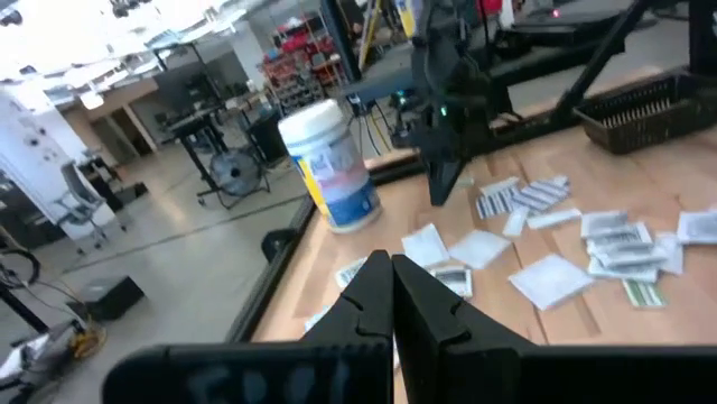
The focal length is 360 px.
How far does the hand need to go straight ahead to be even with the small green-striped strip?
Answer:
Approximately 17.8 centimetres
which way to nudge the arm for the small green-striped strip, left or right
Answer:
Right
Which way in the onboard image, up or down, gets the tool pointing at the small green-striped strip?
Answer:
Down
